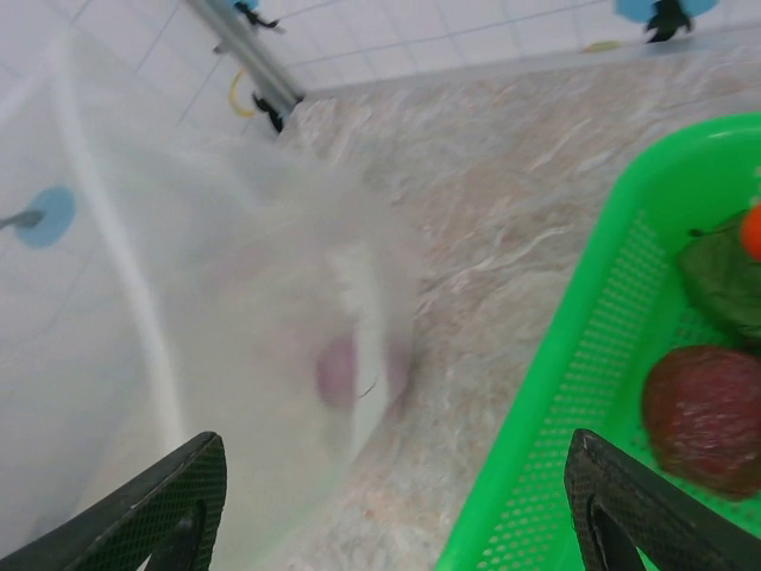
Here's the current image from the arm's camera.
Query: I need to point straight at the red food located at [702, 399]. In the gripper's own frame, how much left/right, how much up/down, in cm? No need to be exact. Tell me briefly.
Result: Go 16 cm right and 8 cm down.
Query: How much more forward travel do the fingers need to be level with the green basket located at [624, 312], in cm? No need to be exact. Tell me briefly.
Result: Estimated 20 cm.
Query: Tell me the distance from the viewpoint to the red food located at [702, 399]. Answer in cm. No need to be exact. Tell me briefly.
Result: 24 cm.
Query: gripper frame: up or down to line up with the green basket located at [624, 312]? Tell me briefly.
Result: You'd move down.
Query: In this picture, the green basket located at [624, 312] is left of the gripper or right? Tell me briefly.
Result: From what I can see, right.
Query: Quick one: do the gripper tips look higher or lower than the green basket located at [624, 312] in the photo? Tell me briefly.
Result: The gripper tips are lower in the photo.
